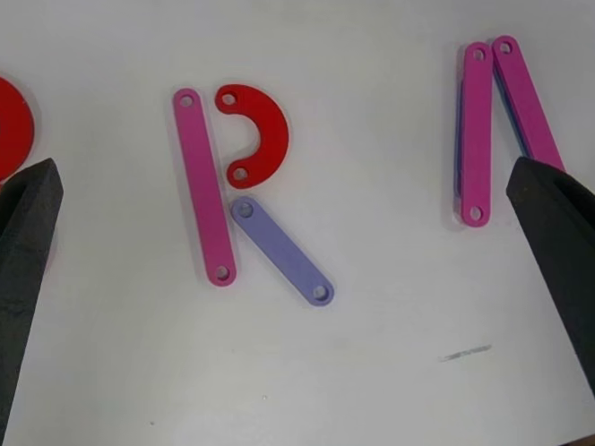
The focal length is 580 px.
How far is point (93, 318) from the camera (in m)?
0.351
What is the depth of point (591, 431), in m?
0.382
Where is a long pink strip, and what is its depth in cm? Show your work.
Position in the image: (477, 59)
Edges: (474, 226), (476, 43)
Span in pixels = √((476 − 474)² + (226 − 43)²) = 183 px
True span ≈ 13.0 cm
Distance from the camera = focal length × true span ÷ span in pixels = 580 × 13.0 ÷ 183 = 41.2 cm
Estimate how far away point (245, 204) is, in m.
0.371
